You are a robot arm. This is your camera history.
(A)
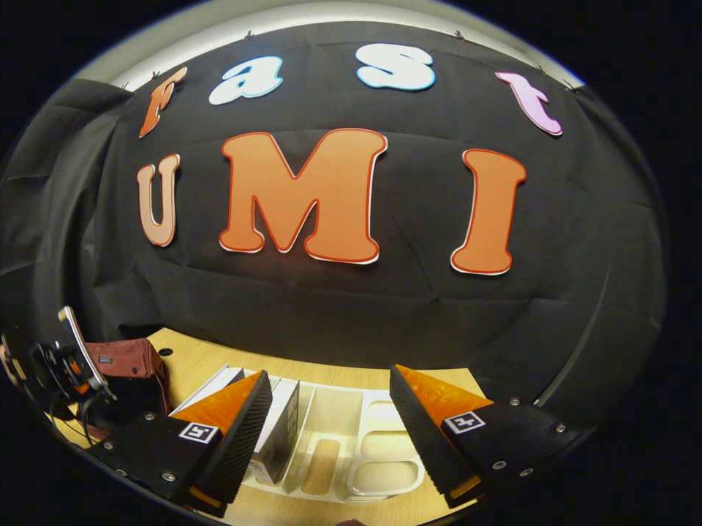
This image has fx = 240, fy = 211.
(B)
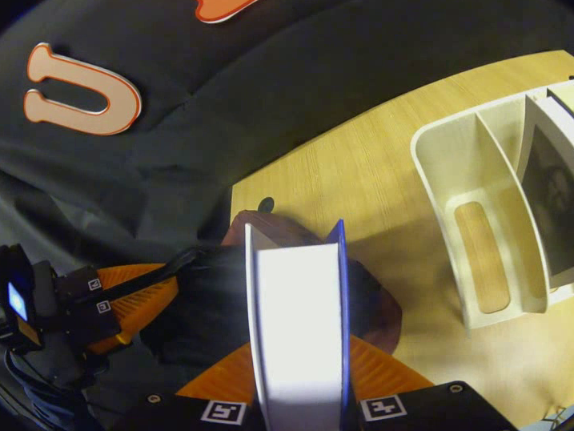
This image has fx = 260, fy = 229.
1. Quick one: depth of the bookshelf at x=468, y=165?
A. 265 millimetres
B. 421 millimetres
A. 265 millimetres
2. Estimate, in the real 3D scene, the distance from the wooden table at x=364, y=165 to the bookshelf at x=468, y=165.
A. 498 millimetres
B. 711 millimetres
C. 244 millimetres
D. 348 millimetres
C. 244 millimetres
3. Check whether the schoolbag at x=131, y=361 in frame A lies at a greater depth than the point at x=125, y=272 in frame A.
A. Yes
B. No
B. No
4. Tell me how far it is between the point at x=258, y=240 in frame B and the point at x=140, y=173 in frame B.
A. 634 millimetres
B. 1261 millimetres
A. 634 millimetres
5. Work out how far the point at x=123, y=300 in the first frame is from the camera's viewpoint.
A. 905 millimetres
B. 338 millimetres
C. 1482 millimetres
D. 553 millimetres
D. 553 millimetres
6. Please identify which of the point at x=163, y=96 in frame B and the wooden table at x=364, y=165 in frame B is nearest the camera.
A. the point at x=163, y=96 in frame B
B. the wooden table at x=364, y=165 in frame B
A. the point at x=163, y=96 in frame B
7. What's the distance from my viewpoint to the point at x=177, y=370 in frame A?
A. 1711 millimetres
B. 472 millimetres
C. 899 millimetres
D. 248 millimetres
B. 472 millimetres
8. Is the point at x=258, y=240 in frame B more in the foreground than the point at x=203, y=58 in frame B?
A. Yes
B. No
A. Yes
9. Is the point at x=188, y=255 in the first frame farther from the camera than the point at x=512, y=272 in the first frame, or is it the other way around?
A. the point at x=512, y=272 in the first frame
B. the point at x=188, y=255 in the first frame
B. the point at x=188, y=255 in the first frame
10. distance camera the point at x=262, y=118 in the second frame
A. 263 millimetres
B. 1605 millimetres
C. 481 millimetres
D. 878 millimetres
C. 481 millimetres
